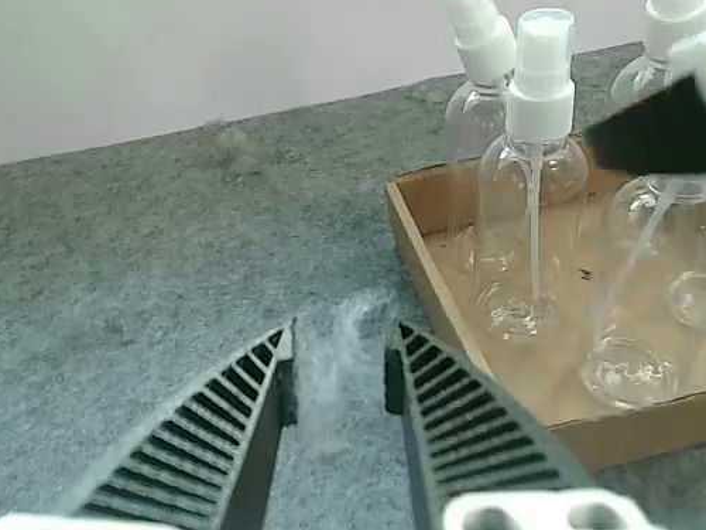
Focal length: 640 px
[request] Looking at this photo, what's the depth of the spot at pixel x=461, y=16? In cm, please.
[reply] That's 23.5 centimeters.
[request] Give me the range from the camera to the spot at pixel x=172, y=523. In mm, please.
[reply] Close to 81 millimeters.
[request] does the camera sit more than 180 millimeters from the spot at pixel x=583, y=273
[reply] Yes.
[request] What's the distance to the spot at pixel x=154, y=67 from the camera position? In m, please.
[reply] The spot at pixel x=154, y=67 sits about 0.439 meters away.
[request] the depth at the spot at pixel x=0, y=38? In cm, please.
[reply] Looks like 41.0 centimeters.
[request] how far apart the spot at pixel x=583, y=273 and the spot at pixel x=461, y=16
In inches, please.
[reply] approx 5.7 inches
